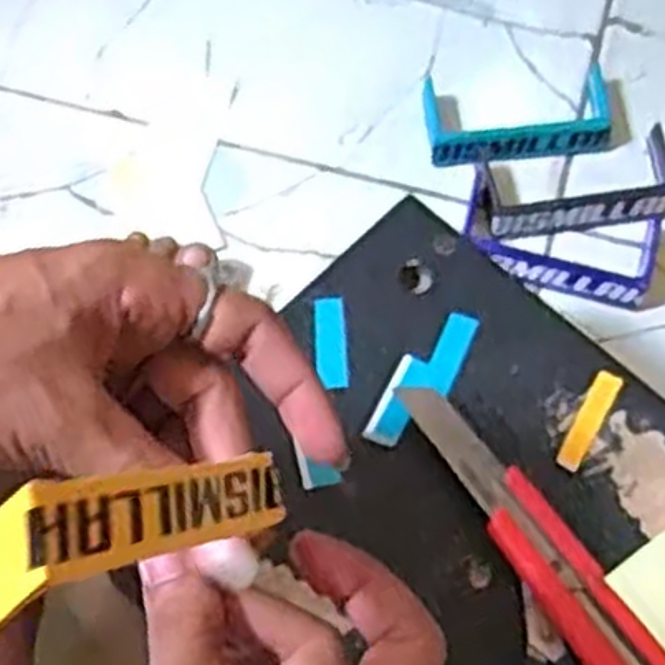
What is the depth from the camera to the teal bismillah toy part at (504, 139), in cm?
64.9
